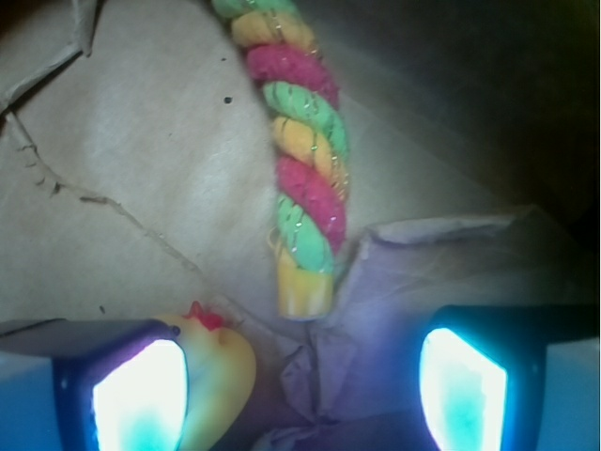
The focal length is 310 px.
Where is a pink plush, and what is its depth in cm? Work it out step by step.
Pixel: (272, 63)
Opposite edges: (247, 54), (336, 85)
Span in the image = √((336 − 247)² + (85 − 54)²) = 94 px
Actual span ≈ 2.5 cm
Distance = focal length × actual span ÷ span in the image = 310 × 2.5 ÷ 94 = 8.2 cm
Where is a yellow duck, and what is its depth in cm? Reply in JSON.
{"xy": [220, 356], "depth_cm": 7.8}
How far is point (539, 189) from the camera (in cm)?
8.2
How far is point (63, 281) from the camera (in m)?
0.081
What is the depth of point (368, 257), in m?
0.078
